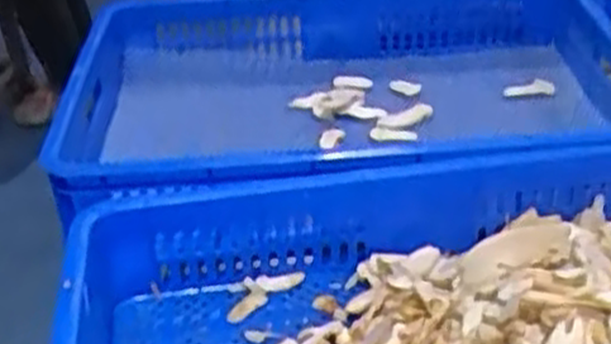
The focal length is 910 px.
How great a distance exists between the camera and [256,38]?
1.11m

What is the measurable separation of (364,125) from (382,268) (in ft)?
0.77

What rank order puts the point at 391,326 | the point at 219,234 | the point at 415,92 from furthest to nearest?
the point at 415,92
the point at 219,234
the point at 391,326

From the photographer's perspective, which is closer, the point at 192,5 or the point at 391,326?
the point at 391,326

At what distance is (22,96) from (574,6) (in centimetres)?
173.2

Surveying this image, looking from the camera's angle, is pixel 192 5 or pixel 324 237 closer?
pixel 324 237

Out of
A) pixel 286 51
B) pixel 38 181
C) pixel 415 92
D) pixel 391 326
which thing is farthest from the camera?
pixel 38 181

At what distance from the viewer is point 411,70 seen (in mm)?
1067

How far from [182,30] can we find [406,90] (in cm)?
28.2

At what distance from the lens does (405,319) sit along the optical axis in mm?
686

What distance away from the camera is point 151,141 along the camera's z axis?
0.97m

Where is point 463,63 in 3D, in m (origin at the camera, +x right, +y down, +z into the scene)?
(0.180, -0.123, 1.037)

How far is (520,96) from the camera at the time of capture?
1005 mm

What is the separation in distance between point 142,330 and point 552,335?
36.4cm

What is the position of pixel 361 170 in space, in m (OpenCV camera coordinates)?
(0.046, -0.002, 0.760)

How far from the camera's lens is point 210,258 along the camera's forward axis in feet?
2.57

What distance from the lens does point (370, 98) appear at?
1.02 metres

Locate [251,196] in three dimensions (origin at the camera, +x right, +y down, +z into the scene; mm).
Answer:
(-45, 20, 760)

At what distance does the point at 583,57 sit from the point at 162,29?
492mm

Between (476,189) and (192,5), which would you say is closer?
(476,189)

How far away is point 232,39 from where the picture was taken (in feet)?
3.62

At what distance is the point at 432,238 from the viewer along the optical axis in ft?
2.60

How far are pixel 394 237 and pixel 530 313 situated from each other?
0.21 metres
